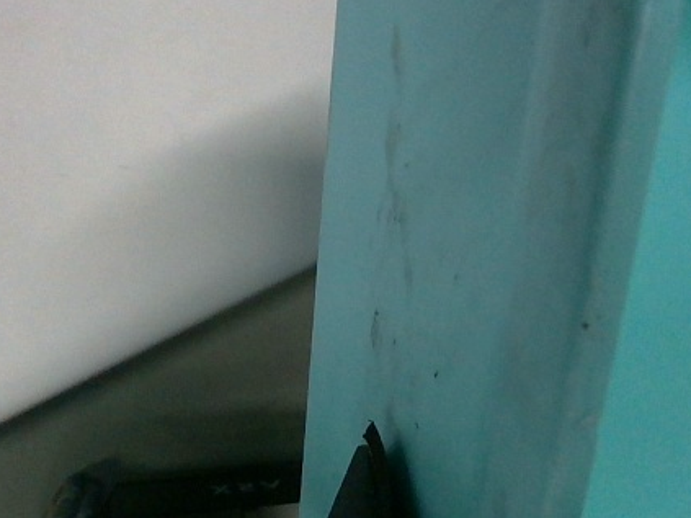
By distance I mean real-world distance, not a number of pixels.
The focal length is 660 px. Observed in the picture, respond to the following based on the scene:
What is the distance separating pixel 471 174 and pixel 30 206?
226 millimetres

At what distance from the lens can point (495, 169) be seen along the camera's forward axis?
2.48 inches

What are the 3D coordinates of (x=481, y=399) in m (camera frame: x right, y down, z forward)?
(0.013, 0.014, 0.063)

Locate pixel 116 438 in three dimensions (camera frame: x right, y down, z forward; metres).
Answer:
(-0.089, 0.070, 0.249)

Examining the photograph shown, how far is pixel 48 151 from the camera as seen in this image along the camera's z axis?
0.252m

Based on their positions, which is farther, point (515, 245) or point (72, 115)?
point (72, 115)

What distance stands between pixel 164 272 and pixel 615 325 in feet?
0.762

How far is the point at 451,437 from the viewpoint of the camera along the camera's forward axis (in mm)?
68

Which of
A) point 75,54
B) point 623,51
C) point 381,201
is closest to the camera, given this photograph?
point 623,51

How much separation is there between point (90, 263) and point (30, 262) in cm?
2.2

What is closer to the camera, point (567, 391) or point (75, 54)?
point (567, 391)

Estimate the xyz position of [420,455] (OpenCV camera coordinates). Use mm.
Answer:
(9, 23, 75)

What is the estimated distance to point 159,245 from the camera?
264 mm

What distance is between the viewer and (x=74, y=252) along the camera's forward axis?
0.839 feet

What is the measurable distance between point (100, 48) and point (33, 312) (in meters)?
0.104

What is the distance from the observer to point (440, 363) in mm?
72

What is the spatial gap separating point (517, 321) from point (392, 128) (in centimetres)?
3.8

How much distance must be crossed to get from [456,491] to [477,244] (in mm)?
25

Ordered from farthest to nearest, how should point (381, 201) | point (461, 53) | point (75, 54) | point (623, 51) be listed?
point (75, 54), point (381, 201), point (461, 53), point (623, 51)

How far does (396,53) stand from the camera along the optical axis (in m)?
0.088

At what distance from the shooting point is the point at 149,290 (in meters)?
0.263

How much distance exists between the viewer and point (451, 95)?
0.238ft

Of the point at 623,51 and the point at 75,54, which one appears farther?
the point at 75,54
